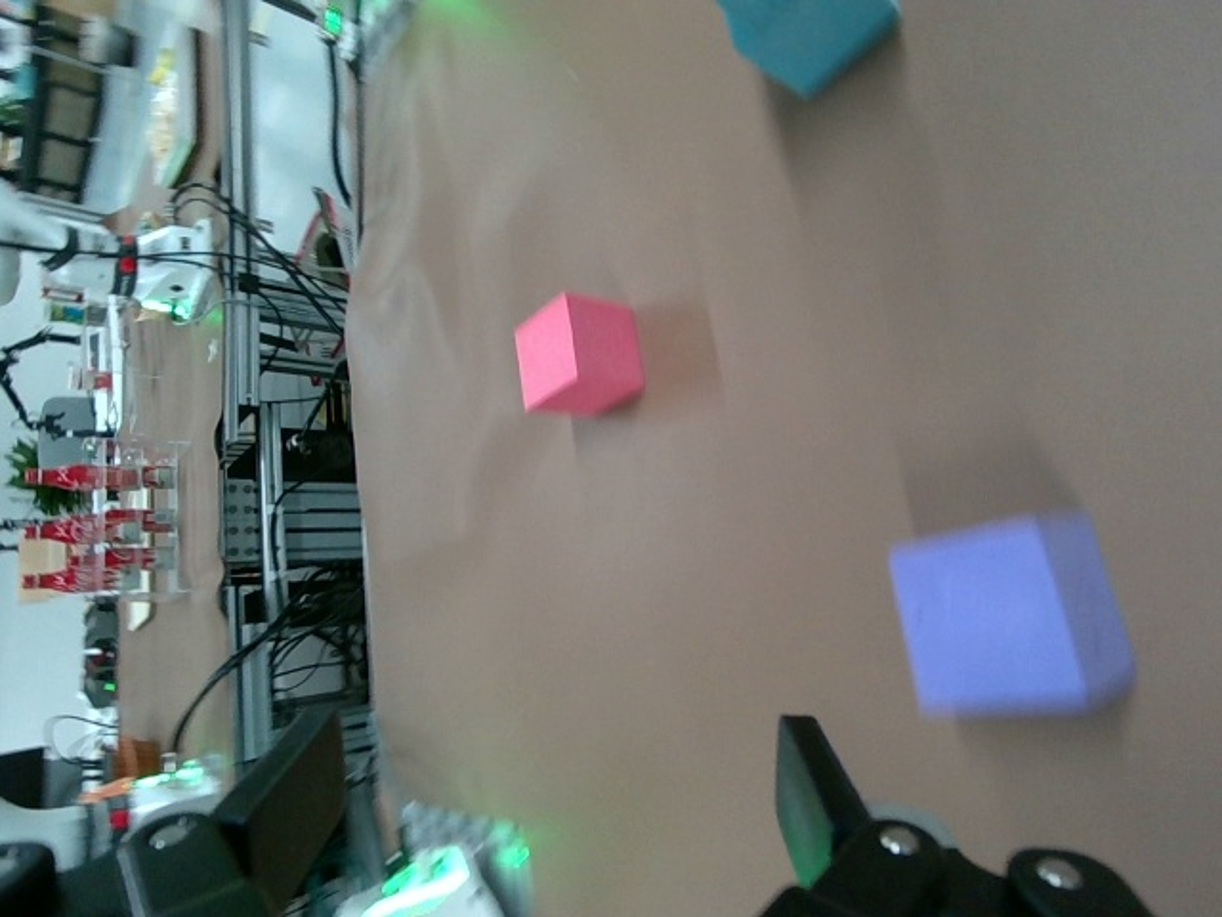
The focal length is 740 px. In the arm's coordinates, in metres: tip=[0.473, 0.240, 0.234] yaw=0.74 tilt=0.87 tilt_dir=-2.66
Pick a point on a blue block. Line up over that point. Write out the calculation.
Blue block: pixel (1012, 621)
Where the gripper would land: (930, 637)
Gap right in the picture ≈ 0.030 m
Gap up in the picture ≈ 0.009 m
Picture right, in the arm's axes = (cos(yaw), sin(yaw)) = (cos(0.74), sin(0.74)) = (0.738, 0.674)
Picture up, in the arm's axes = (-sin(yaw), cos(yaw)) = (-0.674, 0.738)
Move = gap right × picture right + gap up × picture up = 0.030 × (0.738, 0.674) + 0.009 × (-0.674, 0.738) = (0.016, 0.027) m
Target = tip + move = (0.473, 0.240) + (0.016, 0.027) = (0.489, 0.267) m
Distance to move = √(0.016² + 0.027²) = 0.031 m
Lined up already (within 0.02 m)? 0.031 ≥ 0.02, so no
